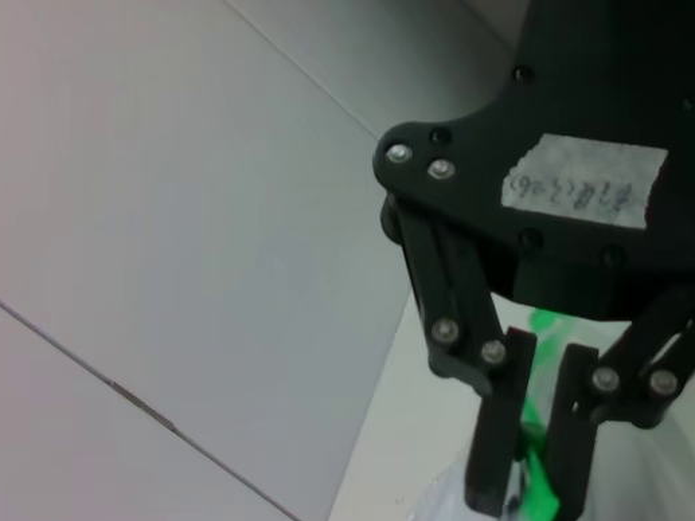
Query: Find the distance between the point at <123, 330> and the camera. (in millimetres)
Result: 523 millimetres
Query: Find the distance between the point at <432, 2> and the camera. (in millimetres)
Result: 1089 millimetres
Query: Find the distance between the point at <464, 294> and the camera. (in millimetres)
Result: 158 millimetres
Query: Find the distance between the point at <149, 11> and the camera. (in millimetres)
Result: 710 millimetres
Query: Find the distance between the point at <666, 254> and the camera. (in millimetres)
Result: 150 millimetres
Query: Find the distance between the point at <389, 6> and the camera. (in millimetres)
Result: 1002 millimetres
